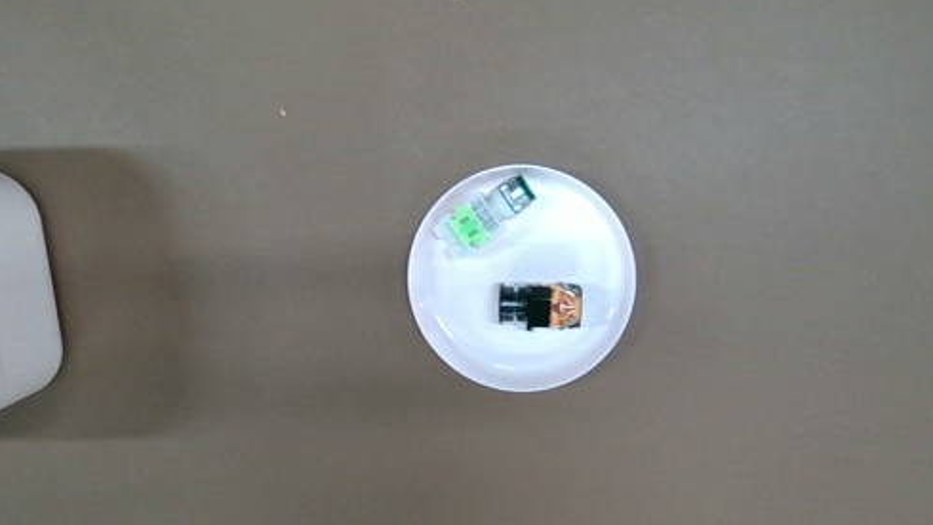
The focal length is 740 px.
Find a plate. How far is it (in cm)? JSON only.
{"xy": [566, 240], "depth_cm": 60.2}
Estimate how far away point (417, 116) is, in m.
0.594
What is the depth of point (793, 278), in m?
0.598
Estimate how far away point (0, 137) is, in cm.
62.4
